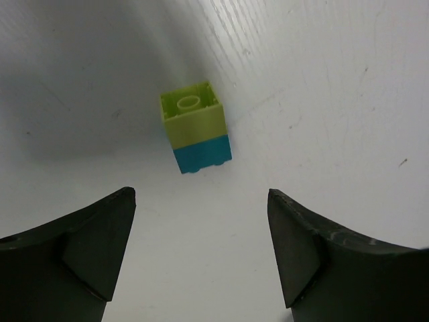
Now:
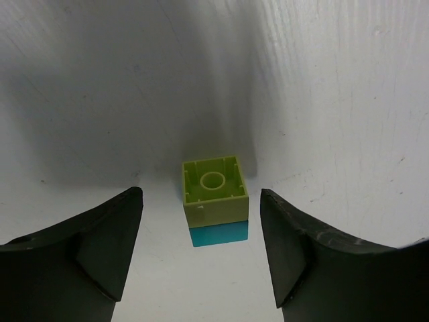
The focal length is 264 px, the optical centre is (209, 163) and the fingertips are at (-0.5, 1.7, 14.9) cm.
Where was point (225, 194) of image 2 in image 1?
[200, 108]
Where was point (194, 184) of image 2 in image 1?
[171, 107]
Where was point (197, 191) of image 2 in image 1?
[174, 110]
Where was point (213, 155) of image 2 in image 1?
[187, 84]
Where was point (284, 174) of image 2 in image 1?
[258, 97]
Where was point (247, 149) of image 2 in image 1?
[218, 73]
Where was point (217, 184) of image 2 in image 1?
[193, 103]
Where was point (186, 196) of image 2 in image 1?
[165, 116]
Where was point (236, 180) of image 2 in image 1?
[210, 97]
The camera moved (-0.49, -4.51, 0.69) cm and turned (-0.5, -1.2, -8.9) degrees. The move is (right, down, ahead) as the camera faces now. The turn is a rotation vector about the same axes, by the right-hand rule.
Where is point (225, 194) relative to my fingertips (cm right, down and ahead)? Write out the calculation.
Match in image 1: (200, 108)
Lens distortion: small
With the camera's turn undone = (200, 108) rotated by (0.5, 1.2, 8.9) degrees = (214, 105)
Parallax in y = 105 - 194 = -89 px
Pixels from centre = 105 - 163 = -58 px
Depth = (focal length · move down - pixels from centre · move ahead) / parallax = (264 · (-4.51) - (-58) · 0.69) / (-89) = (-1190.64 - (-40.02)) / (-89) = -1150.62 / (-89) = 12.9 cm
Right of the camera = (x - centre x) · depth / focal length = (225 - 209) · 12.9 / 264 = 0.8 cm
Down from the camera = (y - centre y) · depth / focal length = (194 - 163) · 12.9 / 264 = 1.5 cm
From the fingertips = (right, down, depth) - fingertips = (0.8, 1.5, 12.9) - (-0.5, 1.7, 14.9) = (1.3, -0.2, -2.0) cm
Between the fingers? maybe
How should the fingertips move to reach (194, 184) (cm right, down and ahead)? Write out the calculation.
Match in image 1: (171, 107)
Lens distortion: small
With the camera's turn undone = (171, 107) rotated by (0.5, 1.2, 8.9) degrees = (186, 100)
Parallax in y = 100 - 184 = -84 px
Pixels from centre = 100 - 163 = -63 px
Depth = (focal length · move down - pixels from centre · move ahead) / parallax = (264 · (-4.51) - (-63) · 0.69) / (-84) = (-1190.64 - (-43.47)) / (-84) = -1147.17 / (-84) = 13.7 cm
Right of the camera = (x - centre x) · depth / focal length = (194 - 209) · 13.7 / 264 = -0.8 cm
Down from the camera = (y - centre y) · depth / focal length = (184 - 163) · 13.7 / 264 = 1.1 cm
From the fingertips = (right, down, depth) - fingertips = (-0.8, 1.1, 13.7) - (-0.5, 1.7, 14.9) = (-0.3, -0.6, -1.2) cm
Between the fingers? maybe
